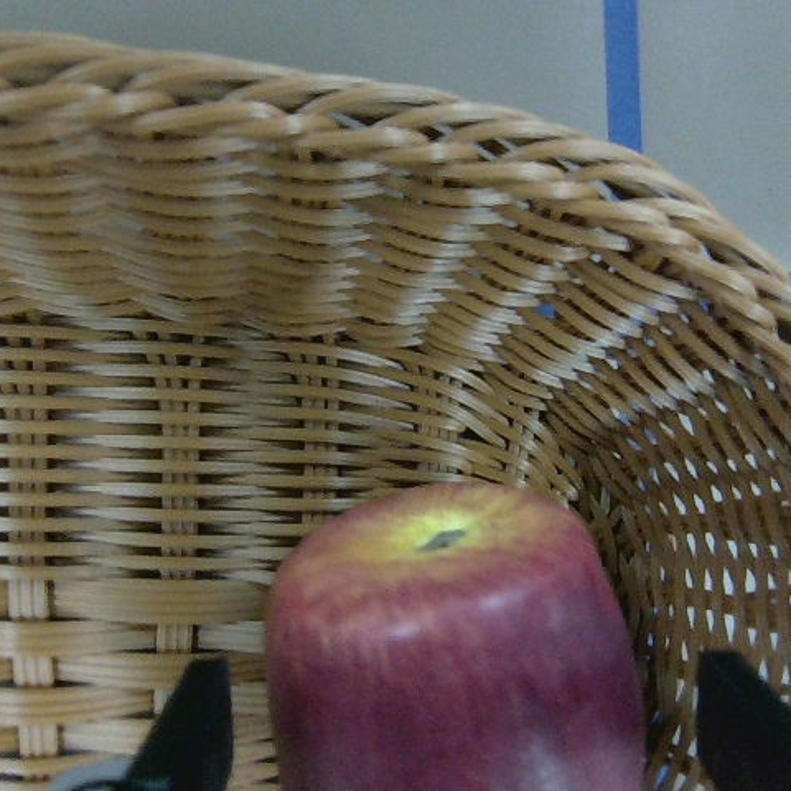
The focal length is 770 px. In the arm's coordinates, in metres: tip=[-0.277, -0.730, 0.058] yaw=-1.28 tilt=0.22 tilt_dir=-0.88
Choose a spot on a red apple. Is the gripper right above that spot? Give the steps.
Red apple: at (447, 633)
Where the gripper would land: (458, 671)
Error right in the picture ≈ -0.007 m
Error up in the picture ≈ 0.015 m
Picture right, in the arm's axes = (cos(yaw), sin(yaw)) = (cos(-1.28), sin(-1.28)) = (0.287, -0.958)
Picture up, in the arm's axes = (-sin(yaw), cos(yaw)) = (0.958, 0.287)
Move = error right × picture right + error up × picture up = -0.007 × (0.287, -0.958) + 0.015 × (0.958, 0.287) = (0.012, 0.011) m
Target = tip + move = (-0.277, -0.730) + (0.012, 0.011) = (-0.265, -0.719) m
Length of the move = √(0.012² + 0.011²) = 0.016 m
Lined up (within 0.02 m)? 0.016 < 0.02, so yes
